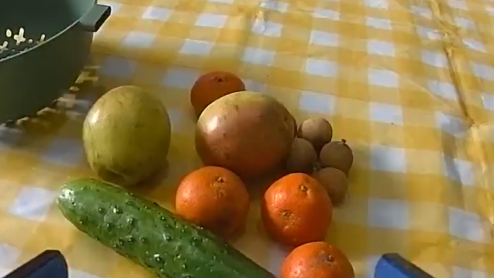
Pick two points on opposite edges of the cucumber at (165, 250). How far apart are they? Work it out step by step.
True span ≈ 3.6 cm
Edge pixels: (154, 272), (182, 218)
Span in pixels = √((182 − 154)² + (272 − 218)²) = 61 px
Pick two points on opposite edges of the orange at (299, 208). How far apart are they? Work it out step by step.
True span ≈ 4.5 cm
Edge pixels: (262, 218), (331, 200)
Span in pixels = √((331 − 262)² + (218 − 200)²) = 71 px
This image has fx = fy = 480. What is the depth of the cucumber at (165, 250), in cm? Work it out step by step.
Distance from the camera = focal length × true span ÷ span in pixels = 480 × 3.6 ÷ 61 = 28.3 cm
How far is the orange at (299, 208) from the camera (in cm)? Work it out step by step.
Distance from the camera = focal length × true span ÷ span in pixels = 480 × 4.5 ÷ 71 = 30.4 cm
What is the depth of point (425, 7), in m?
0.572
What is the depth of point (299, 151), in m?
0.345
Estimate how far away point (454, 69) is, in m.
0.471
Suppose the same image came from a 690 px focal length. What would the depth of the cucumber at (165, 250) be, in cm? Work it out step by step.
Distance from the camera = focal length × true span ÷ span in pixels = 690 × 3.6 ÷ 61 = 40.7 cm
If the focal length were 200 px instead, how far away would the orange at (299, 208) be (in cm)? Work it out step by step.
Distance from the camera = focal length × true span ÷ span in pixels = 200 × 4.5 ÷ 71 = 12.7 cm
